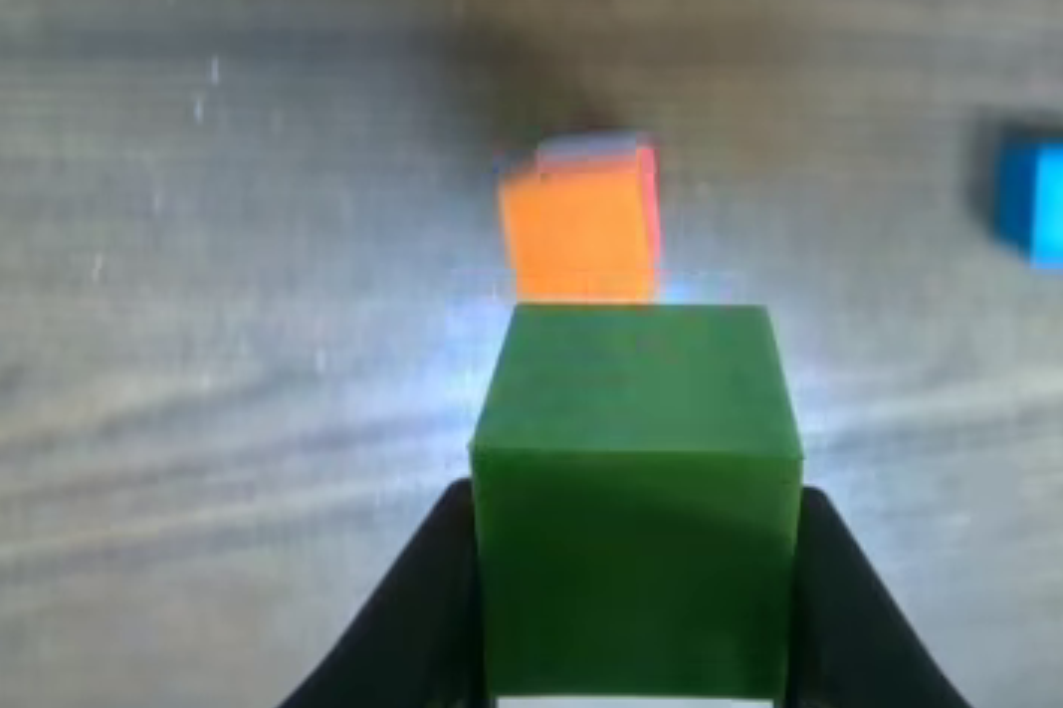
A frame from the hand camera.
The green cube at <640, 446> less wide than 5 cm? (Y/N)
Y.

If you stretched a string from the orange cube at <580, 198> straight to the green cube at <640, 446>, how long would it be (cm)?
11.8 cm.

